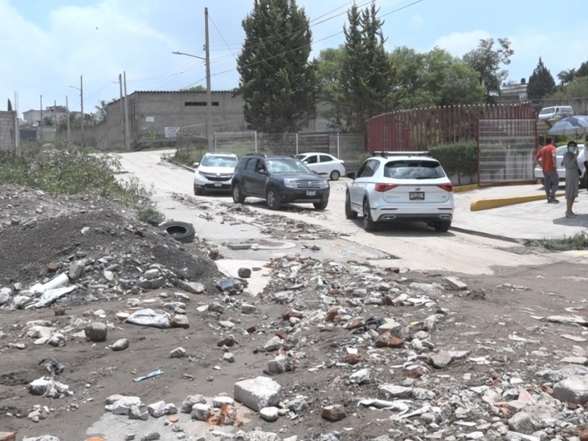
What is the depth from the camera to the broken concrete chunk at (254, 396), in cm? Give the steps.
Edge pixels: (233, 394), (281, 394)
Physical size across the view ≈ 36.5 cm
Size in pixels = 281 - 233 = 48 px
Focal length ≈ 740 px
Distance = focal length × physical size / size in pixels = 740 × 36.5 / 48 = 562.7 cm
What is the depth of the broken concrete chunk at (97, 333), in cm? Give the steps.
Edge pixels: (84, 331), (107, 331)
Physical size across the view ≈ 22.5 cm
Size in pixels = 107 - 84 = 23 px
Distance = focal length × physical size / size in pixels = 740 × 22.5 / 23 = 723.9 cm
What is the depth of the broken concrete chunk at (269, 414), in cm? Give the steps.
Edge pixels: (258, 414), (279, 414)
Physical size across the view ≈ 14.7 cm
Size in pixels = 279 - 258 = 21 px
Distance = focal length × physical size / size in pixels = 740 × 14.7 / 21 = 518.0 cm
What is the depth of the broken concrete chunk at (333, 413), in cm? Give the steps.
Edge pixels: (321, 413), (346, 413)
Physical size across the view ≈ 17.8 cm
Size in pixels = 346 - 321 = 25 px
Distance = focal length × physical size / size in pixels = 740 × 17.8 / 25 = 526.9 cm
